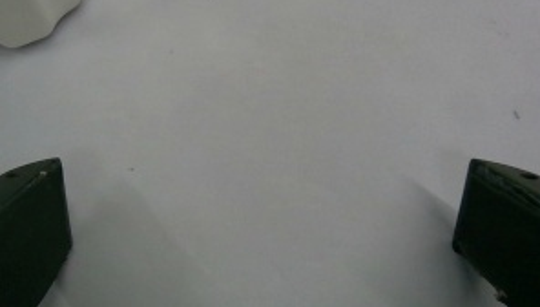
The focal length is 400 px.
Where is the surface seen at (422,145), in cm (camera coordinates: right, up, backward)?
(4.1, 0.2, -11.3)

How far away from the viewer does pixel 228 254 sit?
3.72 inches

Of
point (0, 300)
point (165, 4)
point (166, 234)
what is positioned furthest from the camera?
point (165, 4)

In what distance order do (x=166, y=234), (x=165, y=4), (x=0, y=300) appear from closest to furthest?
1. (x=0, y=300)
2. (x=166, y=234)
3. (x=165, y=4)

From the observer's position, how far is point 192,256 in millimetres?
93

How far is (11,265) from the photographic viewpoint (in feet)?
0.201

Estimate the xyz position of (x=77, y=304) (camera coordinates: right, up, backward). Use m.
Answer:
(-0.044, -0.034, -0.086)

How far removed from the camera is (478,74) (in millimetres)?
126

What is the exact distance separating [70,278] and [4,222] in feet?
0.111

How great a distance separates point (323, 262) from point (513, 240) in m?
0.038

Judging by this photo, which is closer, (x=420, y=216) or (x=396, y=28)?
(x=420, y=216)

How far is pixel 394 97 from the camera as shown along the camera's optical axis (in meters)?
0.119

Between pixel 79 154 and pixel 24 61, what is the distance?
1.52 inches

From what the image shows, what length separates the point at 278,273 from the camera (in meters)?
0.094

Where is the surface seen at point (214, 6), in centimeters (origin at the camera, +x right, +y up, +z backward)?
(-1.8, 4.8, -12.9)

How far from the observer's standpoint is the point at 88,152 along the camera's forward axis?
10.2 cm

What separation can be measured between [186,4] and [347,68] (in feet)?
0.184

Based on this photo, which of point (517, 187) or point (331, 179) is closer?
point (517, 187)

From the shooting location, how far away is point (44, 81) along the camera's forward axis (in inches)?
4.35

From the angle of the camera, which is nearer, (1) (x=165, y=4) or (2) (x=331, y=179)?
(2) (x=331, y=179)

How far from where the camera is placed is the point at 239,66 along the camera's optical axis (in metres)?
0.119

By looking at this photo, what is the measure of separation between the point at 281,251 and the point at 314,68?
0.056 m
